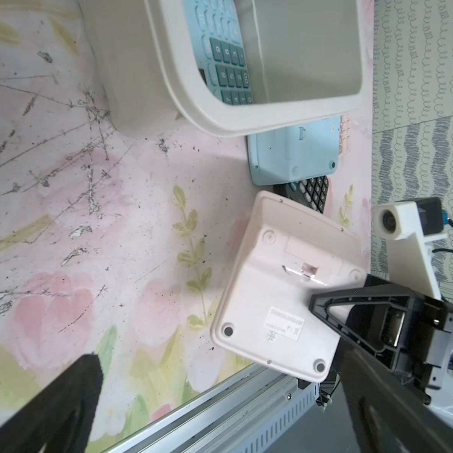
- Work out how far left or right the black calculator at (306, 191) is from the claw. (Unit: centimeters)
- right 13.4 centimeters
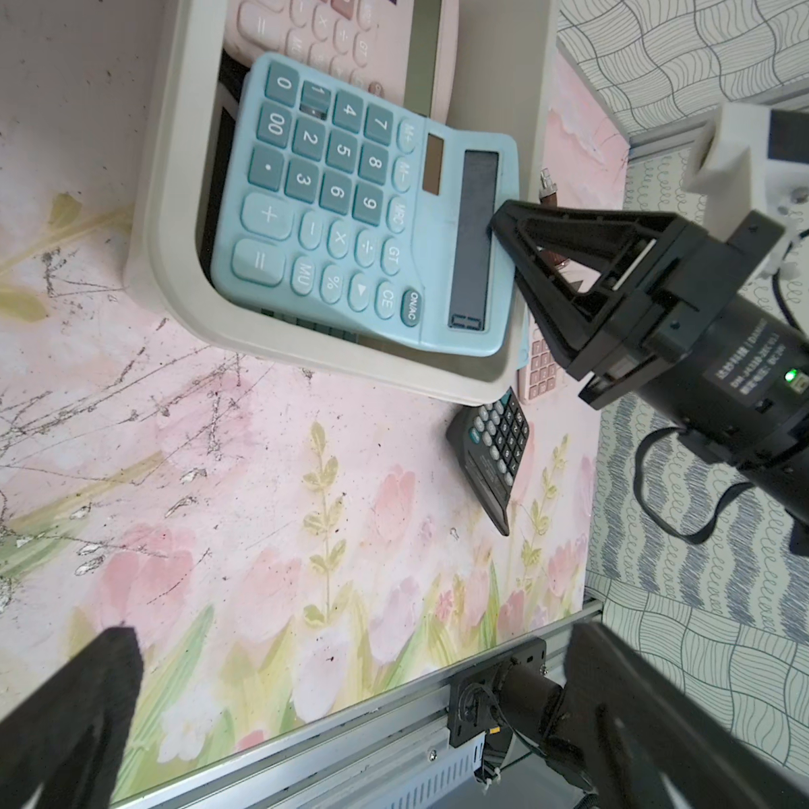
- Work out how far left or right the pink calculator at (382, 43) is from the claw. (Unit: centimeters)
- right 1.8 centimeters
